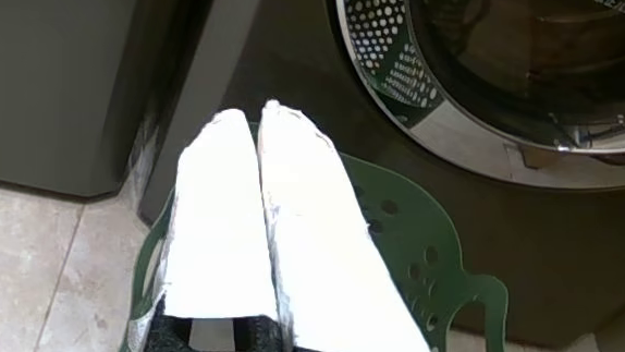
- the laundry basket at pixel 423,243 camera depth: 74cm
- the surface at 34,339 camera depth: 78cm
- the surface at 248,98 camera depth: 75cm
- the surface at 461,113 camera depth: 74cm
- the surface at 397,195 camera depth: 74cm
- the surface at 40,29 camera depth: 71cm
